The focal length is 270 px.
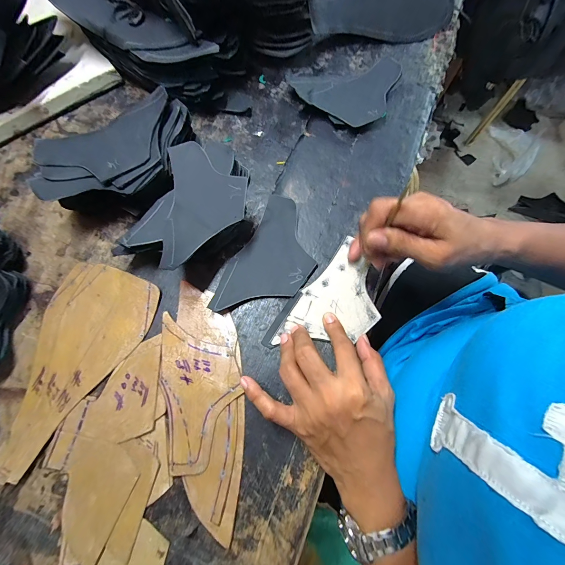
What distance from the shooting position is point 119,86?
1.254 feet

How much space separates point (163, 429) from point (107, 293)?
0.501 ft

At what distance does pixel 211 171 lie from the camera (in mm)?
291

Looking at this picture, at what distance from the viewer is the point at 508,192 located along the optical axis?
4.012 ft

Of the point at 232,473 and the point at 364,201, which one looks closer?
the point at 232,473

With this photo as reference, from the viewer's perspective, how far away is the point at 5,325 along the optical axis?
0.906 feet

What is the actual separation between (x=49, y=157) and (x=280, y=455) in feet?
1.23

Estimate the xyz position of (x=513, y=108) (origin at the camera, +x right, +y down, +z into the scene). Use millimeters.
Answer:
(1125, -845, 1316)

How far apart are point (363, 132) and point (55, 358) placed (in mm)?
444

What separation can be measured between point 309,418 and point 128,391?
179 mm

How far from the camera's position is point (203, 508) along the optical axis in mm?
236

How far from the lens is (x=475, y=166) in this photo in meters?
1.26

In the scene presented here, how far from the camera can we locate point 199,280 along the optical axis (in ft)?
0.98

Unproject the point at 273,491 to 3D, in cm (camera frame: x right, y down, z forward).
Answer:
(-0.8, 18.8, 24.3)

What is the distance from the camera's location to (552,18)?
2.627ft

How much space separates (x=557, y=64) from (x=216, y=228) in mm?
1759

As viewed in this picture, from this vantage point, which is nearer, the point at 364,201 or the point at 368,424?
the point at 368,424

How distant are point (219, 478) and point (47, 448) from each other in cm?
16.4

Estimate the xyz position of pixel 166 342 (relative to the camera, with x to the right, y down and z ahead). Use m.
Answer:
(-0.120, 0.061, 0.279)

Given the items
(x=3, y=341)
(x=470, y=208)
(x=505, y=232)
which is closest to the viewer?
(x=505, y=232)

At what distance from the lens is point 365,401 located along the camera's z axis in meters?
0.21

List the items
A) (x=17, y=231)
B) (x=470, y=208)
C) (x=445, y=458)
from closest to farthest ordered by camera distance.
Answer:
1. (x=445, y=458)
2. (x=17, y=231)
3. (x=470, y=208)

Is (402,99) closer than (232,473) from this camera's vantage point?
No
